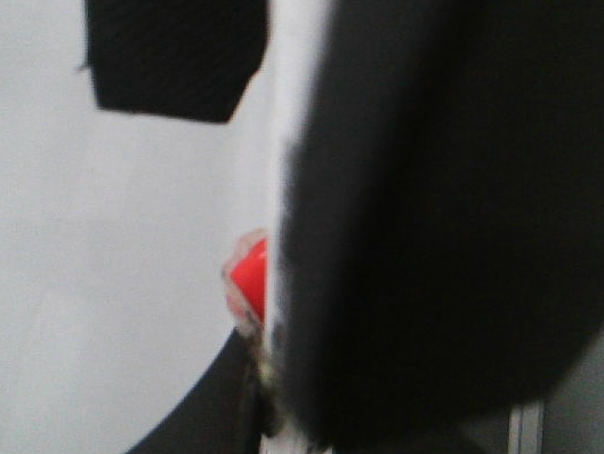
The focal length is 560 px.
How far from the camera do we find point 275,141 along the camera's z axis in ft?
0.204

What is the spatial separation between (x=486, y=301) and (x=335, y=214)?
0.86 inches

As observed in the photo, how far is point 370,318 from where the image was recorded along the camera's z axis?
0.246 ft

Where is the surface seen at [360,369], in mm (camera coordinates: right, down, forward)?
(8, 20, 80)

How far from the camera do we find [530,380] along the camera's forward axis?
7.4 cm

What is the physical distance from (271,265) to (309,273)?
0.012 meters

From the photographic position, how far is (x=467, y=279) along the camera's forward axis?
67 mm

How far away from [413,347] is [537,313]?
0.016 metres

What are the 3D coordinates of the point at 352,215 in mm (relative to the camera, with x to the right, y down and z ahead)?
(5, -1, 61)

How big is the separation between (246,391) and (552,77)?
6.0 cm

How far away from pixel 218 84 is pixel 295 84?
0.032 m

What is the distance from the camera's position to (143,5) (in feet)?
0.257

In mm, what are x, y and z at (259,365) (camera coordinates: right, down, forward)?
(-7, 21, 89)

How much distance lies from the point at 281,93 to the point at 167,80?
3.2 centimetres

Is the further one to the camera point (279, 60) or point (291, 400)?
point (291, 400)

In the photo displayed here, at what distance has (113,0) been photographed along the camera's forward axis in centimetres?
7.7

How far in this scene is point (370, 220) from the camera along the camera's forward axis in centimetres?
6.1

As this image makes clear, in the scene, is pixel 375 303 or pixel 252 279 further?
pixel 252 279

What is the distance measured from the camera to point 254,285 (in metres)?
0.099

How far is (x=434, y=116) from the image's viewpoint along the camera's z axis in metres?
0.050

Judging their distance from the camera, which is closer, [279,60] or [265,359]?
[279,60]
